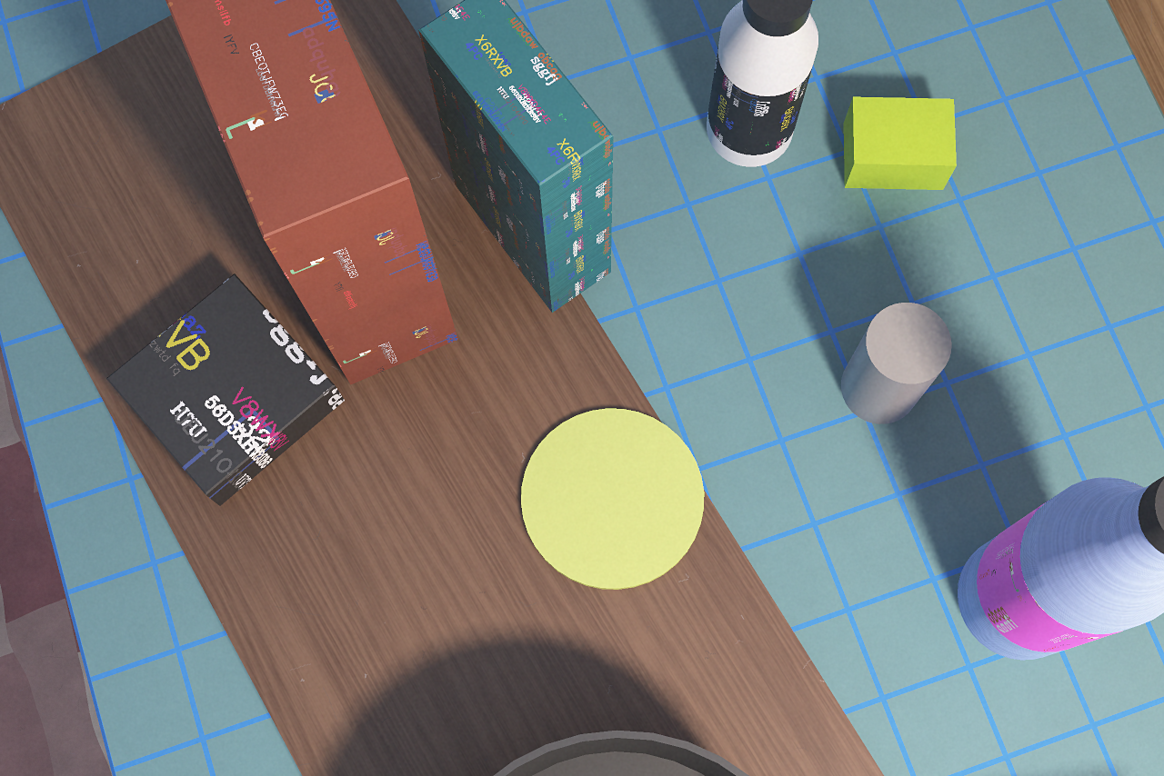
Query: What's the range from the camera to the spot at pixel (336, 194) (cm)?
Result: 57.4 centimetres
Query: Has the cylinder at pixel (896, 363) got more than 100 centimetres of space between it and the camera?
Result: no
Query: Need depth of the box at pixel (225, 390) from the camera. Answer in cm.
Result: 74.1 centimetres
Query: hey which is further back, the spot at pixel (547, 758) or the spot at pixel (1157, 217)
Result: the spot at pixel (1157, 217)
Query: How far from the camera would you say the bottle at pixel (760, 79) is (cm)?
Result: 70.8 centimetres
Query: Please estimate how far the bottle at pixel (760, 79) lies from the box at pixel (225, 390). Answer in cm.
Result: 29.2 centimetres
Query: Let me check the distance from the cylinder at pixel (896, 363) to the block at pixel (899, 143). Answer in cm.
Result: 13.6 centimetres
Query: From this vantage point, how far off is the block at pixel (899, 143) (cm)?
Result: 77.1 centimetres
